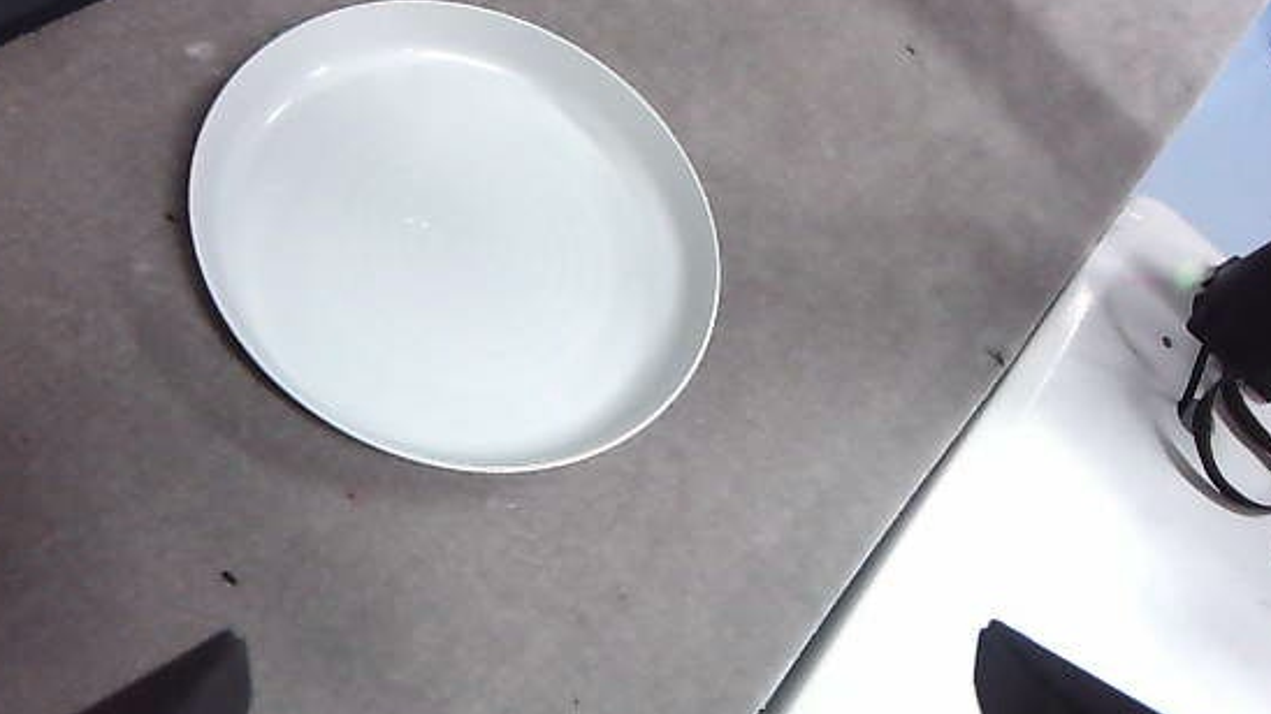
Q: Would the white plate go between two walls 81 mm apart?
A: Nope.
Q: Tell me the distance between the camera and the white plate. Measure in millimetres.
A: It's roughly 383 mm from the lens.
